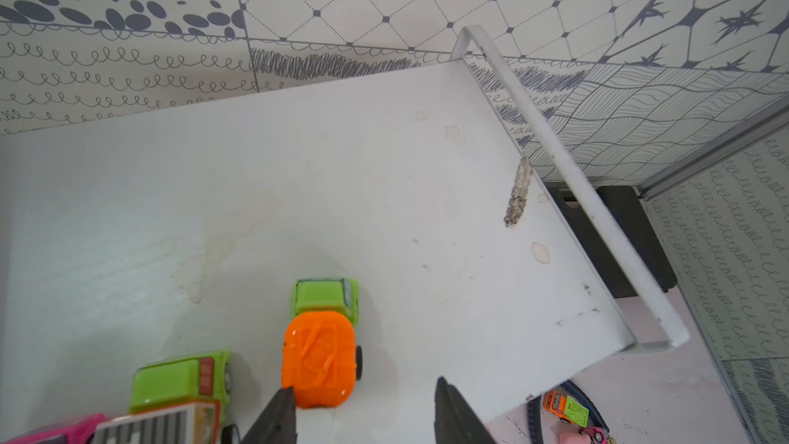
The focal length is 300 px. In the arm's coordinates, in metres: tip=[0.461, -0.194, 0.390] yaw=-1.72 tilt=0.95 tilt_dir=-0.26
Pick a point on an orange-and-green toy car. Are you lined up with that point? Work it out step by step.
Orange-and-green toy car: at (322, 344)
Going straight down, the gripper lands at: (353, 403)
Error right in the picture ≈ -0.015 m
Error up in the picture ≈ 0.017 m
Picture right, in the arm's axes = (cos(yaw), sin(yaw)) = (cos(-1.72), sin(-1.72)) = (-0.149, -0.989)
Picture up, in the arm's axes = (-sin(yaw), cos(yaw)) = (0.989, -0.149)
Move = error right × picture right + error up × picture up = -0.015 × (-0.149, -0.989) + 0.017 × (0.989, -0.149) = (0.019, 0.012) m
Goal = tip + move = (0.461, -0.194) + (0.019, 0.012) = (0.480, -0.182) m
Length of the move = √(0.019² + 0.012²) = 0.022 m
Lined up (within 0.02 m)? 0.022 ≥ 0.02, so no
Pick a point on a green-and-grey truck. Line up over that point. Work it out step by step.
Green-and-grey truck: at (180, 381)
Going straight down, the gripper lands at: (353, 403)
Error right in the picture ≈ -0.060 m
Error up in the picture ≈ 0.007 m
Picture right, in the arm's axes = (cos(yaw), sin(yaw)) = (cos(-1.72), sin(-1.72)) = (-0.149, -0.989)
Picture up, in the arm's axes = (-sin(yaw), cos(yaw)) = (0.989, -0.149)
Move = error right × picture right + error up × picture up = -0.060 × (-0.149, -0.989) + 0.007 × (0.989, -0.149) = (0.016, 0.058) m
Goal = tip + move = (0.461, -0.194) + (0.016, 0.058) = (0.477, -0.136) m
Length of the move = √(0.016² + 0.058²) = 0.060 m
Lined up before moving (within 0.02 m)? 0.060 ≥ 0.02, so no
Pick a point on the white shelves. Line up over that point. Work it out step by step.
White shelves: at (361, 182)
Going straight down, the gripper lands at: (353, 403)
Error right in the picture ≈ 0.003 m
Error up in the picture ≈ 0.104 m
Picture right, in the arm's axes = (cos(yaw), sin(yaw)) = (cos(-1.72), sin(-1.72)) = (-0.149, -0.989)
Picture up, in the arm's axes = (-sin(yaw), cos(yaw)) = (0.989, -0.149)
Move = error right × picture right + error up × picture up = 0.003 × (-0.149, -0.989) + 0.104 × (0.989, -0.149) = (0.102, -0.018) m
Goal = tip + move = (0.461, -0.194) + (0.102, -0.018) = (0.563, -0.212) m
Length of the move = √(0.102² + (-0.018)²) = 0.104 m
Lined up before moving (within 0.02 m)? 0.104 ≥ 0.02, so no
